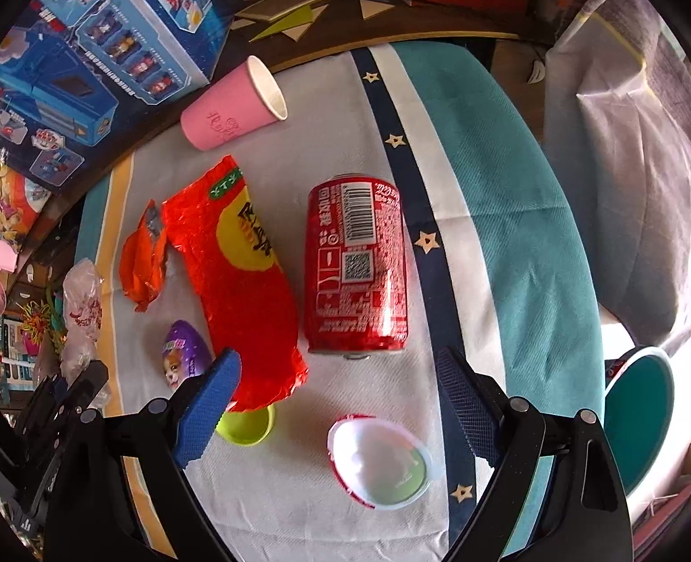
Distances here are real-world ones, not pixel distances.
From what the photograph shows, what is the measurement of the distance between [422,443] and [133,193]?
0.383 metres

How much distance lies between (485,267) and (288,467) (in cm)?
19.6

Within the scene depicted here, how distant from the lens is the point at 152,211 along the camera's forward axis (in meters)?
0.192

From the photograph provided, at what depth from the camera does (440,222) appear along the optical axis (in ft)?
0.575

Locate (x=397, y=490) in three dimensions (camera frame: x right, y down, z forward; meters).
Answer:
(0.034, 0.133, 0.134)

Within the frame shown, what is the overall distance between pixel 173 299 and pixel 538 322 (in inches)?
11.25

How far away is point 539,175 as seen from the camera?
168 mm

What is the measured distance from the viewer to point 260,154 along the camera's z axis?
217mm

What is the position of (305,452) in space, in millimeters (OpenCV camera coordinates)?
(-27, 120, 164)

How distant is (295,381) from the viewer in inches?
5.58

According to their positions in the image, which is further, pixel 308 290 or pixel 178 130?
pixel 178 130

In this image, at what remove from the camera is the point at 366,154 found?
197 mm

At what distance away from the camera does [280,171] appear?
209 millimetres

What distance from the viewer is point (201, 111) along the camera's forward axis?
18.1 centimetres

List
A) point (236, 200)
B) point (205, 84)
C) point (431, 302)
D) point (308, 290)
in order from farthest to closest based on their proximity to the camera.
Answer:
1. point (205, 84)
2. point (236, 200)
3. point (431, 302)
4. point (308, 290)

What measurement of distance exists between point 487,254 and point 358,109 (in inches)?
6.42

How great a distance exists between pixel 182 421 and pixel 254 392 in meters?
0.087

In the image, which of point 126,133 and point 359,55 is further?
point 126,133

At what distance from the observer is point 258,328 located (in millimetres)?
167

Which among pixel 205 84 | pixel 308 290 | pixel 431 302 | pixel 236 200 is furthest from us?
pixel 205 84

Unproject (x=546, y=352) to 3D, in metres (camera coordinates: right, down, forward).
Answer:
(0.137, 0.050, 0.146)

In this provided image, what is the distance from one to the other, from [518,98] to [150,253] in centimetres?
51.4
